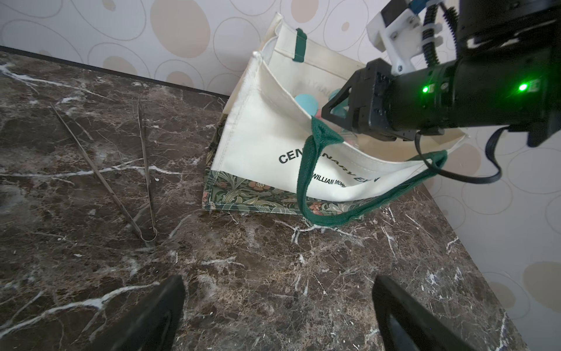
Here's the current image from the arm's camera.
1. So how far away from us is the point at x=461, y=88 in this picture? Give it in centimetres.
15.6 cm.
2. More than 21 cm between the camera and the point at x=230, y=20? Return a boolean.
True
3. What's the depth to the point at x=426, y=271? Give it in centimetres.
43.6 cm.
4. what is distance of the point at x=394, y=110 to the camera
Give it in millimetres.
203 mm.
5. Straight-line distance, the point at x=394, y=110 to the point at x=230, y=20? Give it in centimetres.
36.6 cm.
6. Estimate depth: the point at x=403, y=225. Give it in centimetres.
48.9 cm.
